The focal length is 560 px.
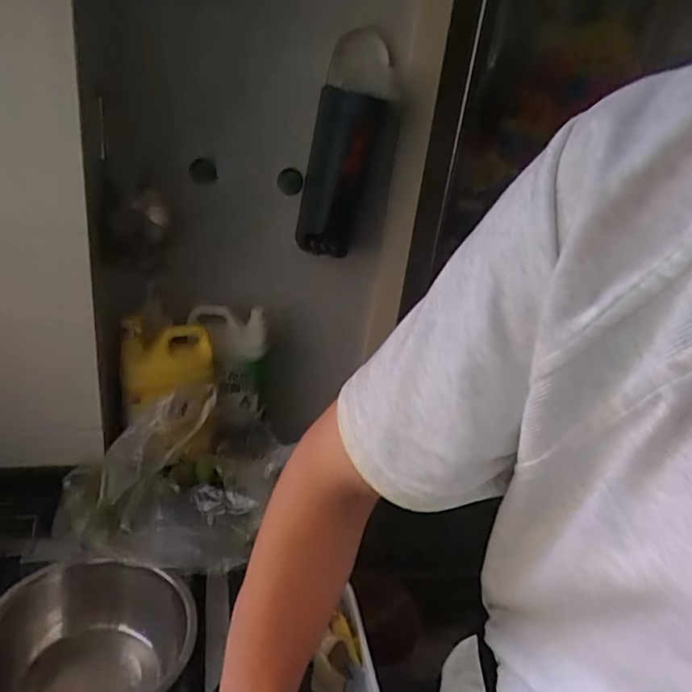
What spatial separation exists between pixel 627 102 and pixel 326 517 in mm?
300

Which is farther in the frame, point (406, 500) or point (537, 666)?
point (537, 666)

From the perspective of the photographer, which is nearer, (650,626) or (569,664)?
(650,626)

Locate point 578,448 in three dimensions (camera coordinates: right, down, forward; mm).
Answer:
(113, 50, 270)

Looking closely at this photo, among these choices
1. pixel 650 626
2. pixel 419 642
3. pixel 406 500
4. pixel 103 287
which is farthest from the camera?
pixel 419 642

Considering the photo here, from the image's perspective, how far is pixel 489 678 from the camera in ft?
1.450

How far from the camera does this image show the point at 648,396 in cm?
21.8

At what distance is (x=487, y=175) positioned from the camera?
3.727 feet

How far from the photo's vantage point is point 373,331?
113.7cm

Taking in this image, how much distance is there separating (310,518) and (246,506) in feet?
1.068

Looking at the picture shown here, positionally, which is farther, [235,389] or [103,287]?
[235,389]

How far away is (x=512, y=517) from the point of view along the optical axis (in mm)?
363

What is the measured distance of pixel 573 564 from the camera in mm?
295

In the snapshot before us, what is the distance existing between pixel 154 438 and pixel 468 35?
763 millimetres

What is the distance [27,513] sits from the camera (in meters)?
0.793

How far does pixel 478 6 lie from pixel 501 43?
4.45 inches

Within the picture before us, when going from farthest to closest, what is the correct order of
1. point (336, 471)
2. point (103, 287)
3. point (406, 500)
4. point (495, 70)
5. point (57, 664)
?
point (495, 70) → point (103, 287) → point (57, 664) → point (336, 471) → point (406, 500)

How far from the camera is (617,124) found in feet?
0.714

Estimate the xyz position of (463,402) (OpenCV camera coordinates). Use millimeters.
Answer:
(61, 29, 287)

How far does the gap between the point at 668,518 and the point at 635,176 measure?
13.7 cm

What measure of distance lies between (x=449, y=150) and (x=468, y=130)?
2.47 inches

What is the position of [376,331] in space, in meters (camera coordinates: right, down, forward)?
(0.062, -0.029, 1.141)

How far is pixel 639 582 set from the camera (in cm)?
24.2
